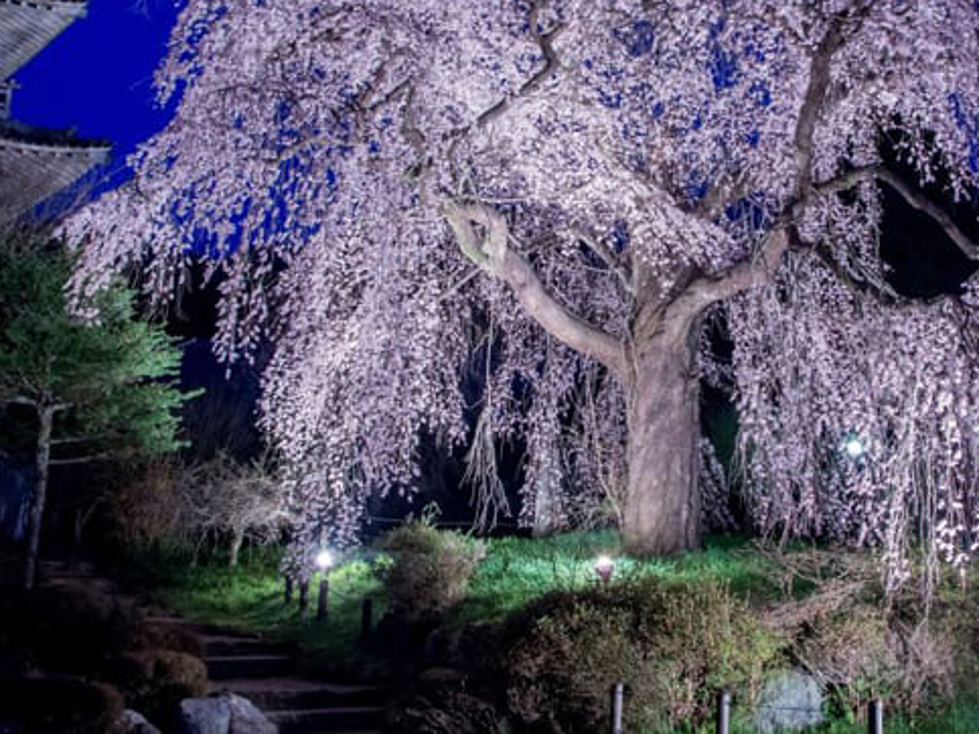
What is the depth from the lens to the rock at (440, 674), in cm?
852.3
